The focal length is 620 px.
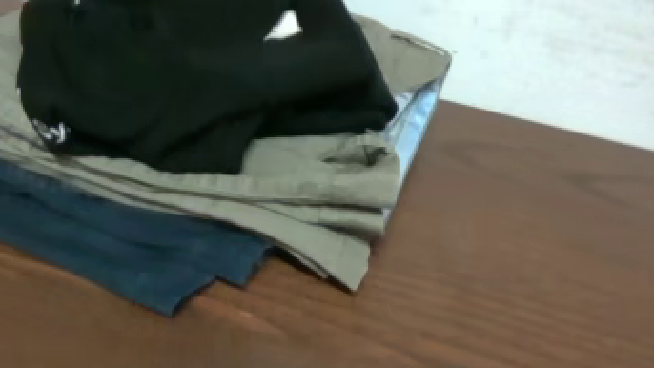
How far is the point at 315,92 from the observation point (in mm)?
367

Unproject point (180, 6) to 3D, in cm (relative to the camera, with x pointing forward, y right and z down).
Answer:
(39.2, -9.0, -10.9)

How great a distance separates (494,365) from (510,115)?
335 millimetres

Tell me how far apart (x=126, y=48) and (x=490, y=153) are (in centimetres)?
31.1

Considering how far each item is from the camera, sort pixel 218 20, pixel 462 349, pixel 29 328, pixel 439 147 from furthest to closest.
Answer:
pixel 439 147 > pixel 218 20 > pixel 462 349 > pixel 29 328

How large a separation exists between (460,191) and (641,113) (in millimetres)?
236

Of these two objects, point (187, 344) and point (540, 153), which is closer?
point (187, 344)

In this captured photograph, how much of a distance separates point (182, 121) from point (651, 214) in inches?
15.03

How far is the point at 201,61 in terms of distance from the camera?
355mm

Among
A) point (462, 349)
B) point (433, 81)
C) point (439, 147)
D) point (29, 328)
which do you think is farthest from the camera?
point (439, 147)

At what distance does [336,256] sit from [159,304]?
0.094 meters

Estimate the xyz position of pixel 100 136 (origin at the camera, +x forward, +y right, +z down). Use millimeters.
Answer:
(335, -118, -25)

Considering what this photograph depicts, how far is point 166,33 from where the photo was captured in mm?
370

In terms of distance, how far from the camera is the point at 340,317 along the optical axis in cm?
33.8

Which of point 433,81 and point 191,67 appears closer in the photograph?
point 191,67

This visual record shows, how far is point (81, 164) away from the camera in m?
0.340

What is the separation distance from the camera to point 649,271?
42.2cm

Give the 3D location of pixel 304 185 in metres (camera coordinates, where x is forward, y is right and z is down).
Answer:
(0.338, -0.012, 0.001)

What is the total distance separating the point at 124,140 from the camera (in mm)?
336

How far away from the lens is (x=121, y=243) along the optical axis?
1.121 ft

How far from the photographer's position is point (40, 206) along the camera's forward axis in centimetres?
34.5

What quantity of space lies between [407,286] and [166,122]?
165mm

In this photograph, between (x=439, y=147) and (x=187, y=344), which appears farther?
(x=439, y=147)
